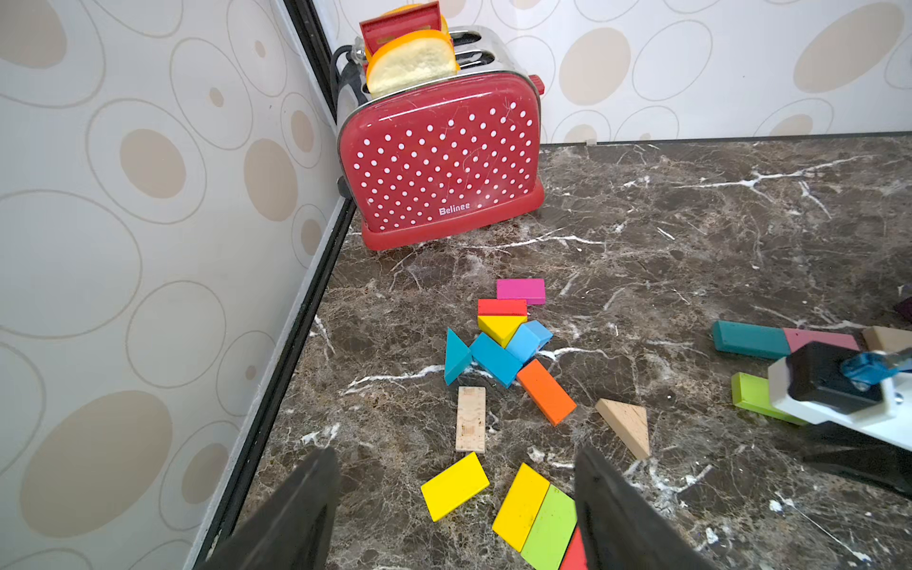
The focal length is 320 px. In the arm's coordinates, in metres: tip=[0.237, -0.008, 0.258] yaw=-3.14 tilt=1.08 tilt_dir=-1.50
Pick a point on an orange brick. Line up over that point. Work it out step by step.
Orange brick: at (552, 400)
Spot straight below the gripper: (483, 504)
Error right in the picture ≈ 0.076 m
Error up in the picture ≈ 0.084 m
Picture right, in the arm's axes = (cos(yaw), sin(yaw)) = (cos(-3.14), sin(-3.14)) = (-1.000, -0.002)
Picture up, in the arm's axes = (-sin(yaw), cos(yaw)) = (0.002, -1.000)
Move = error right × picture right + error up × picture up = 0.076 × (-1.000, -0.002) + 0.084 × (0.002, -1.000) = (-0.076, -0.084) m
Target = tip + move = (0.237, -0.008) + (-0.076, -0.084) = (0.161, -0.092) m
Distance to move = √((-0.076)² + (-0.084)²) = 0.113 m
Lined up before the move (within 0.02 m)? 0.113 ≥ 0.02, so no
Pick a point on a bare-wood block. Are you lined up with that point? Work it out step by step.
Bare-wood block: at (470, 408)
Spot straight below the gripper: (483, 504)
Error right in the picture ≈ -0.009 m
Error up in the picture ≈ 0.079 m
Picture right, in the arm's axes = (cos(yaw), sin(yaw)) = (cos(-3.14), sin(-3.14)) = (-1.000, -0.002)
Picture up, in the arm's axes = (-sin(yaw), cos(yaw)) = (0.002, -1.000)
Move = error right × picture right + error up × picture up = -0.009 × (-1.000, -0.002) + 0.079 × (0.002, -1.000) = (0.009, -0.079) m
Target = tip + move = (0.237, -0.008) + (0.009, -0.079) = (0.246, -0.087) m
Distance to move = √(0.009² + (-0.079)²) = 0.080 m
Lined up (within 0.02 m)? 0.080 ≥ 0.02, so no
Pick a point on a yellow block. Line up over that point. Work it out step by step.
Yellow block: at (460, 481)
Spot straight below the gripper: (483, 504)
Error right in the picture ≈ -0.020 m
Error up in the picture ≈ 0.017 m
Picture right, in the arm's axes = (cos(yaw), sin(yaw)) = (cos(-3.14), sin(-3.14)) = (-1.000, -0.002)
Picture up, in the arm's axes = (-sin(yaw), cos(yaw)) = (0.002, -1.000)
Move = error right × picture right + error up × picture up = -0.020 × (-1.000, -0.002) + 0.017 × (0.002, -1.000) = (0.020, -0.017) m
Target = tip + move = (0.237, -0.008) + (0.020, -0.017) = (0.257, -0.025) m
Distance to move = √(0.020² + (-0.017)²) = 0.026 m
Lined up before the move (within 0.02 m)? 0.026 ≥ 0.02, so no
